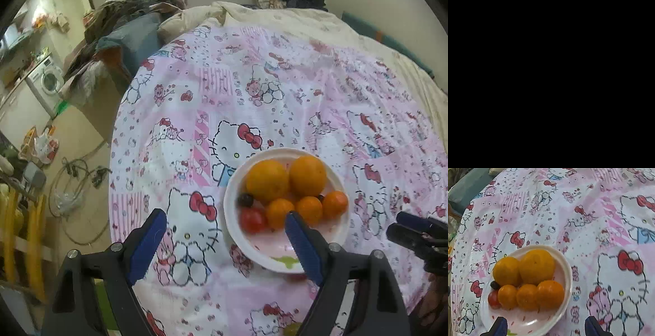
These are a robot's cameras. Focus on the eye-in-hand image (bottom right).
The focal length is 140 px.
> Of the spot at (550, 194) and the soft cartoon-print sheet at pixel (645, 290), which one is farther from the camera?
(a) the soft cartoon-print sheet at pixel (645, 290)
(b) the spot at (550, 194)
b
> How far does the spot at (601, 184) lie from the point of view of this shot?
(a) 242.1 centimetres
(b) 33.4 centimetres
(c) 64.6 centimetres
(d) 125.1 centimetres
b
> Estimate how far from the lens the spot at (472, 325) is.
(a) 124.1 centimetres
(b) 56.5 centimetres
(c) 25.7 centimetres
c
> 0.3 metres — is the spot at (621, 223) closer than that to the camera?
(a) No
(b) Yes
b
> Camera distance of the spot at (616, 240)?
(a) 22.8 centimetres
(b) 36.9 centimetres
a
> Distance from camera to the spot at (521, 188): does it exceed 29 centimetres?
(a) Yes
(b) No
a
